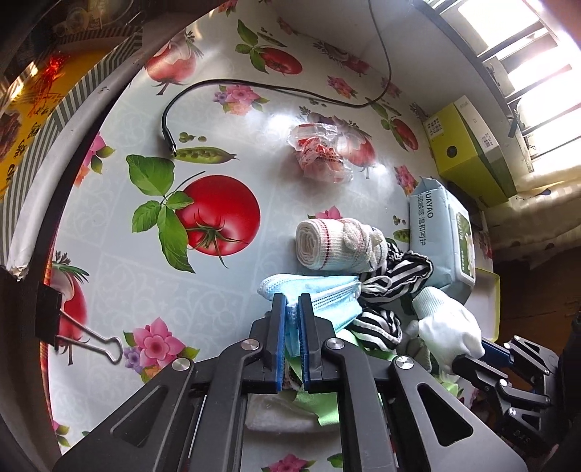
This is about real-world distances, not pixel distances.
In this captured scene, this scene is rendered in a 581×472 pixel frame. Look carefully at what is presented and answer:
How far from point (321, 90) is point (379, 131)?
106 millimetres

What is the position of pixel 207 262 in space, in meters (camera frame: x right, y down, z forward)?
(-0.061, 0.014, 0.159)

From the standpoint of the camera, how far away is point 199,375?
0.07 meters

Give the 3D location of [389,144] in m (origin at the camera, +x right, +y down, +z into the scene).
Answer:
(0.152, -0.150, 0.290)

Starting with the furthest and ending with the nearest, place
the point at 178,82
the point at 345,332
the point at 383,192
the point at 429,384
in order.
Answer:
the point at 383,192 > the point at 178,82 > the point at 345,332 > the point at 429,384

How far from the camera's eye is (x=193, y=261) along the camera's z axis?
0.15 meters

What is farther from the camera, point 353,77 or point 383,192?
point 353,77

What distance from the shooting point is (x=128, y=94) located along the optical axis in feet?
0.42

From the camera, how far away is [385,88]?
13.75 inches

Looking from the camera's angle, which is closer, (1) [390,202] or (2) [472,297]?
(1) [390,202]

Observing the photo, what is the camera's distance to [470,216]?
1.207 feet

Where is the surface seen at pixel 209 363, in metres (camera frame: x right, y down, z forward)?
(-0.030, 0.045, 0.072)

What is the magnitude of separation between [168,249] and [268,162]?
0.12 m

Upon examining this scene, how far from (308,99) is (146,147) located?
20.0 centimetres

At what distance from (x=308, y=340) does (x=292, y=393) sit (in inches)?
3.29

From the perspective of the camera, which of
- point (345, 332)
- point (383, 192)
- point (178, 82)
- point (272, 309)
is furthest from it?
point (383, 192)

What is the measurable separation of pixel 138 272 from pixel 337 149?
9.21 inches

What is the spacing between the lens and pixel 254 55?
0.22 meters

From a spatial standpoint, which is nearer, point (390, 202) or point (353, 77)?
point (390, 202)

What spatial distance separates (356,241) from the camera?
0.541 ft

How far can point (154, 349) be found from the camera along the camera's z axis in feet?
0.42

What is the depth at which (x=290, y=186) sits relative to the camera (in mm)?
201

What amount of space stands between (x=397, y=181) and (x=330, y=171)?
0.453 feet
